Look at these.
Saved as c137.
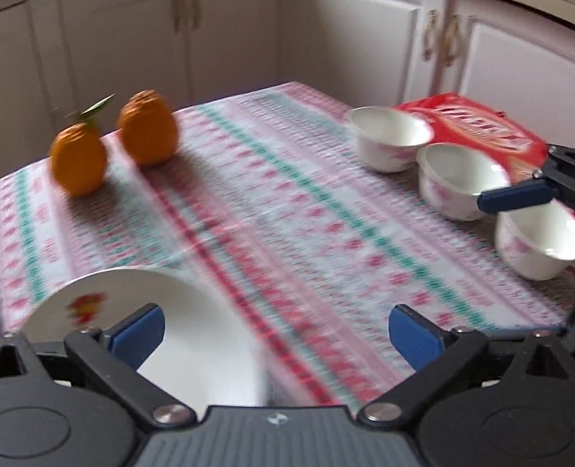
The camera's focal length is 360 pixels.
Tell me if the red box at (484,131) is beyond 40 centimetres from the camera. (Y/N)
Y

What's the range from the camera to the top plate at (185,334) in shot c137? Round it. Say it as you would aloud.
twenty-five centimetres

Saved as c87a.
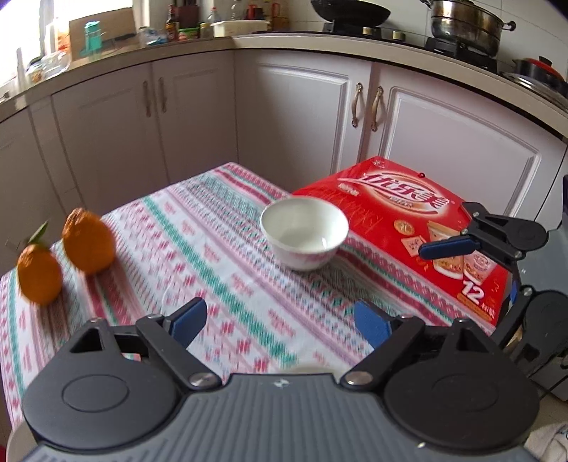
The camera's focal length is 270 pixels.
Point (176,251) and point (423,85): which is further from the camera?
point (423,85)

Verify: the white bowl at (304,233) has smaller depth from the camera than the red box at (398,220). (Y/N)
Y

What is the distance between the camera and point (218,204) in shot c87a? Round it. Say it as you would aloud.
forty-five centimetres

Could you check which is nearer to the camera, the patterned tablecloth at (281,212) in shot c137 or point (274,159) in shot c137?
the patterned tablecloth at (281,212) in shot c137

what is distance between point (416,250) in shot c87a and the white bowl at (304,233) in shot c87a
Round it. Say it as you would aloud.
nineteen centimetres

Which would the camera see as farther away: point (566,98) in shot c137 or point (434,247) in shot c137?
point (566,98) in shot c137

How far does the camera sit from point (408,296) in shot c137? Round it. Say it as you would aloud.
thirty centimetres

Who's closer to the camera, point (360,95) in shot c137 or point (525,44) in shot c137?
point (525,44) in shot c137

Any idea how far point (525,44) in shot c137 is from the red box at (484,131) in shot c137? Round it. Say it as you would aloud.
thirty centimetres

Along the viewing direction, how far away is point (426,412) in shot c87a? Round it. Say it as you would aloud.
four centimetres

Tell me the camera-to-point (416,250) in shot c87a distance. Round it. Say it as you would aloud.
thirty-nine centimetres

